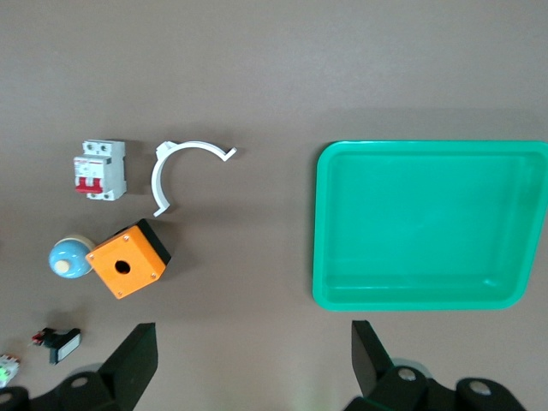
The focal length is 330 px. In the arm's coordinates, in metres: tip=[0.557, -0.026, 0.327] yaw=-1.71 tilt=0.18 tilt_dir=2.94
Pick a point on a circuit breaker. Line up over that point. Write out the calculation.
Circuit breaker: pixel (99, 180)
Spot straight below the gripper: (268, 182)
Offset right in the image ≈ -0.211 m
Offset up in the image ≈ 0.020 m
Image right, in the arm's axes = (cos(yaw), sin(yaw)) = (cos(-1.71), sin(-1.71)) = (-0.139, -0.990)
Image up, in the arm's axes = (-sin(yaw), cos(yaw)) = (0.990, -0.139)
Move = offset right × image right + offset up × image up = -0.211 × (-0.139, -0.990) + 0.020 × (0.990, -0.139) = (0.049, 0.206) m
New position = tip + move = (0.557, -0.026) + (0.049, 0.206) = (0.606, 0.180) m
Distance to move = √(0.049² + 0.206²) = 0.212 m
Already lined up (within 0.02 m)? 0.212 ≥ 0.02, so no
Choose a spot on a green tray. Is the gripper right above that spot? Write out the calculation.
Green tray: pixel (429, 224)
Spot straight below the gripper: (268, 182)
Offset right in the image ≈ 0.244 m
Offset up in the image ≈ -0.069 m
Image right, in the arm's axes = (cos(yaw), sin(yaw)) = (cos(-1.71), sin(-1.71)) = (-0.139, -0.990)
Image up, in the arm's axes = (-sin(yaw), cos(yaw)) = (0.990, -0.139)
Move = offset right × image right + offset up × image up = 0.244 × (-0.139, -0.990) + (-0.069) × (0.990, -0.139) = (-0.102, -0.232) m
New position = tip + move = (0.557, -0.026) + (-0.102, -0.232) = (0.455, -0.258) m
Distance to move = √((-0.102)² + (-0.232)²) = 0.253 m
Lined up (within 0.02 m)? 0.253 ≥ 0.02, so no
